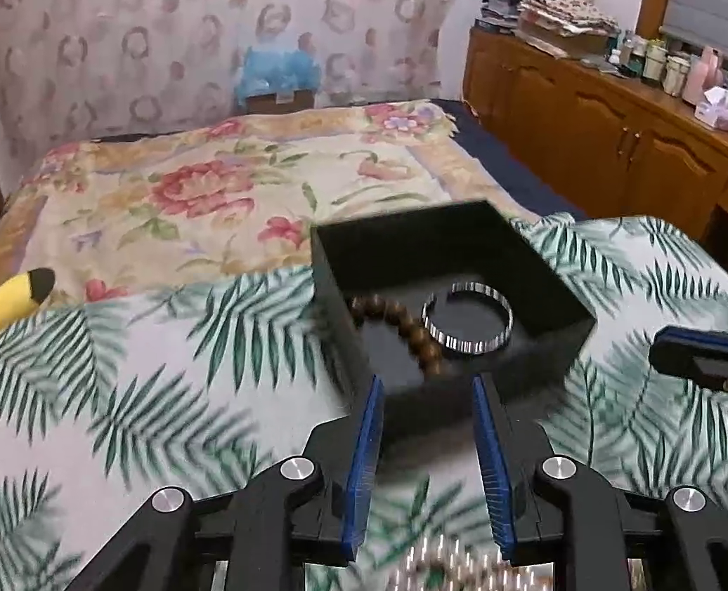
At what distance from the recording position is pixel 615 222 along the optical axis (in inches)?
15.20

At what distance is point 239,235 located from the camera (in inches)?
32.67

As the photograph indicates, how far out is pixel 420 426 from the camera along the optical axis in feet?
0.706

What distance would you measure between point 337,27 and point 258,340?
1.927 metres

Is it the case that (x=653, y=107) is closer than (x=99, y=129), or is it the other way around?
(x=653, y=107)

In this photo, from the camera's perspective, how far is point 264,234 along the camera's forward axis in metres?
0.832

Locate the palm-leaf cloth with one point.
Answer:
(149, 399)

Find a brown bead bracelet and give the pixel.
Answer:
[409, 325]

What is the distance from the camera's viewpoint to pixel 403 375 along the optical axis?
250 mm

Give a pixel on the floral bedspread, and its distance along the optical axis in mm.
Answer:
[177,209], 909 mm

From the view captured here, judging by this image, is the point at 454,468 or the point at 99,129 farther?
the point at 99,129

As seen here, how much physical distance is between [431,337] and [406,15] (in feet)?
6.551

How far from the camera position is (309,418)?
23.2 cm

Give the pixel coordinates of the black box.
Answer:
(465,399)

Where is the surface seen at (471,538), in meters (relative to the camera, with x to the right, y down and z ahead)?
(0.048, 0.119, 0.182)

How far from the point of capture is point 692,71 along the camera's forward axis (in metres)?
1.048

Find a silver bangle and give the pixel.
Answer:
(466, 321)

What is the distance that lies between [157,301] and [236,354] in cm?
8.3

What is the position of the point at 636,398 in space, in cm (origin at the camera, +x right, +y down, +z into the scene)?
(17.5, 7.0, 23.6)

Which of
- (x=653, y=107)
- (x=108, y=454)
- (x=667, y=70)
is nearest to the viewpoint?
(x=108, y=454)

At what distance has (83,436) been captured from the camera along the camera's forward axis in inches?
8.28

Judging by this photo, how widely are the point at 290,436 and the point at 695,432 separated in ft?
0.837
